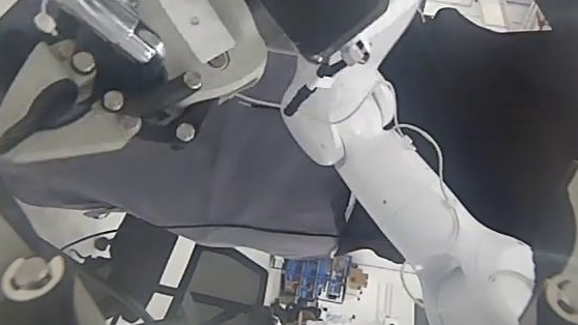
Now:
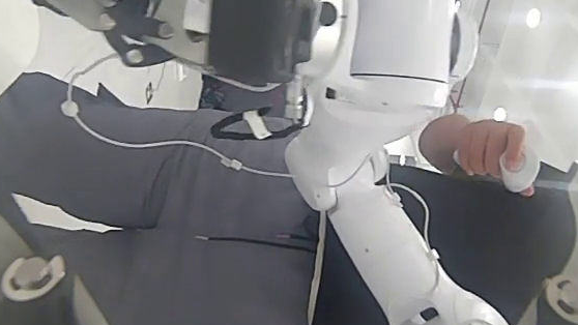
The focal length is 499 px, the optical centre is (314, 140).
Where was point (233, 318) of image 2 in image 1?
[269, 231]
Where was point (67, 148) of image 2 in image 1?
hidden
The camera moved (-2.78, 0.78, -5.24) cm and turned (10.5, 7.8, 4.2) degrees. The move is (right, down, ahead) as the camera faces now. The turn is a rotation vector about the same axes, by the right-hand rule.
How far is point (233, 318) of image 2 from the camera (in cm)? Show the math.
In image 1: (269, 231)
Lens distortion: small
Without the rotation = (269, 231) rotated by (-10.5, -7.8, -4.2) degrees = (206, 339)
Shift in x = 206 − 233 = -27 px
Pixels from centre = 206 − 314 = -108 px
Depth = (focal length × move right − pixels from centre × move ahead) / shift = (499 × (-2.78) − (-108) × (-5.24)) / (-27) = (-1387.22 − 565.92) / (-27) = -1953.14 / (-27) = 72.3 cm
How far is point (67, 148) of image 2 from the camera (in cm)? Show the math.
In image 1: hidden, so can't triangulate
Estimated depth ≈ 81.4 cm
